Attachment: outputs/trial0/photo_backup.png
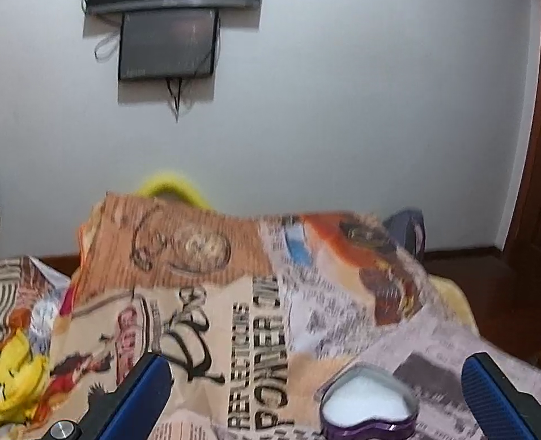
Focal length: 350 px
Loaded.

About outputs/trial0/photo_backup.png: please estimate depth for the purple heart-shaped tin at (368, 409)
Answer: 30.5 centimeters.
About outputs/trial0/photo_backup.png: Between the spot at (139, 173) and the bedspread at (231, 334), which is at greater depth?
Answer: The spot at (139, 173).
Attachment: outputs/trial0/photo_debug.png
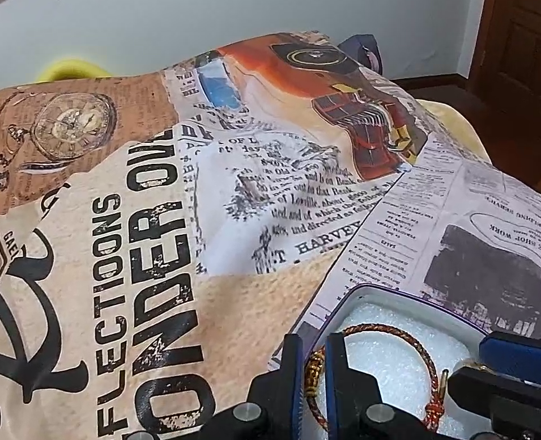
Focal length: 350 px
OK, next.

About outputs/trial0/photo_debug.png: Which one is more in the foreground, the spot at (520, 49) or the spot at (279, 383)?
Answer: The spot at (279, 383).
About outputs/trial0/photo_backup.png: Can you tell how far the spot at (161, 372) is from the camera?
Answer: 10.3 centimeters.
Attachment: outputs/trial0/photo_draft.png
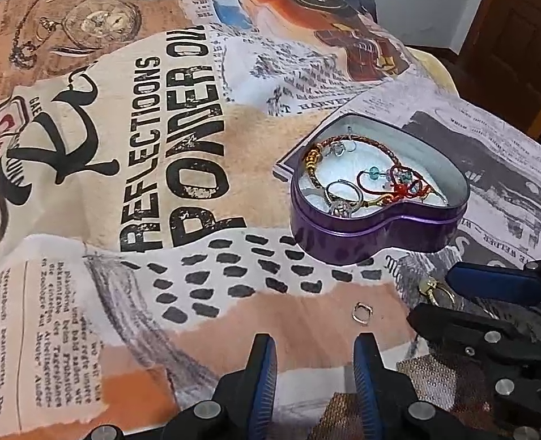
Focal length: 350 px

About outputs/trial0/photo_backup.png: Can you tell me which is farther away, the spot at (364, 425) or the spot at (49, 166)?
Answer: The spot at (49, 166).
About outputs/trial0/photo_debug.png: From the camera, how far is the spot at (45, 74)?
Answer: 96.8 centimeters.
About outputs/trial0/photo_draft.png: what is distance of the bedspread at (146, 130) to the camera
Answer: 24.1 centimeters.
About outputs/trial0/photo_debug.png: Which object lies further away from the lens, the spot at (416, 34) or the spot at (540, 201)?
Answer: The spot at (416, 34).
